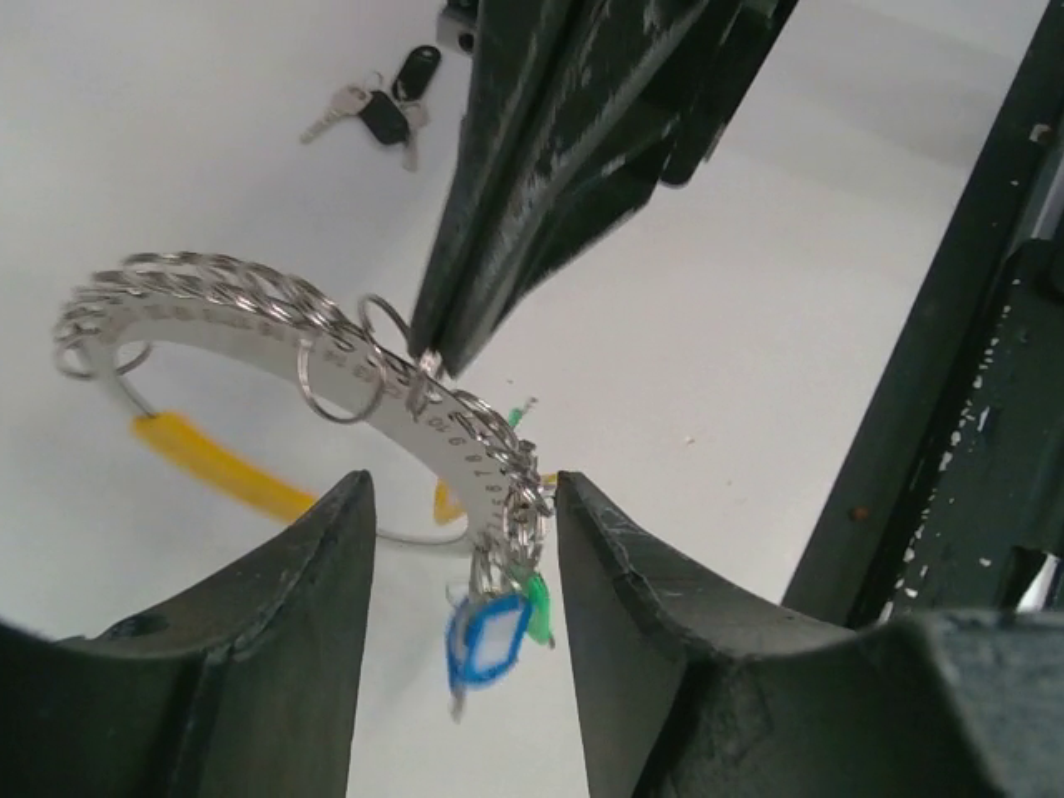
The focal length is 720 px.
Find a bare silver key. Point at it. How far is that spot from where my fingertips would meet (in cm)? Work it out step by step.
Where the fingertips would meet: pixel (464, 488), depth ≈ 14.9 cm
Bare silver key: pixel (348, 100), depth ≈ 44.5 cm
Ahead = object depth - fingertip depth = 44.5 - 14.9 = 29.6 cm
Right of the fingertips ≈ -7.7 cm
Down from the fingertips ≈ -20.7 cm
Straight-line distance = √(ahead² + right² + down²) = √(29.6² + (-7.7)² + (-20.7)²) = 36.9 cm
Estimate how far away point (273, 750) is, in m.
0.072
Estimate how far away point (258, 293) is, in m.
0.154
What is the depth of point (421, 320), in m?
0.145
